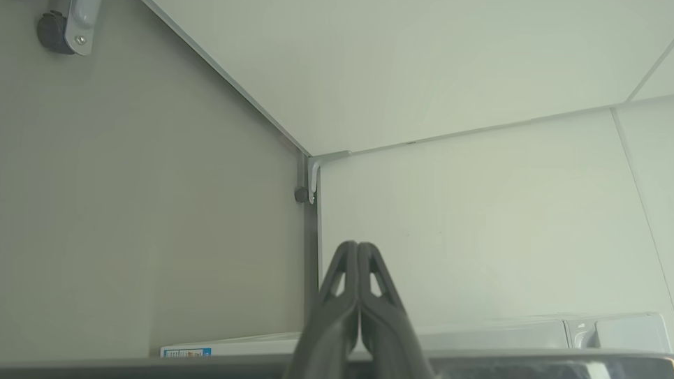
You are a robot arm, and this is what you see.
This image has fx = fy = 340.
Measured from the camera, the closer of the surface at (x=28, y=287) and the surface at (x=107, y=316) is the surface at (x=28, y=287).
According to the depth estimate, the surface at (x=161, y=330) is 23.0 inches from the camera.
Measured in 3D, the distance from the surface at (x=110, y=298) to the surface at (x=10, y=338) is 5.4 inches.
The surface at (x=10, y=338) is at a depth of 14.6 inches.
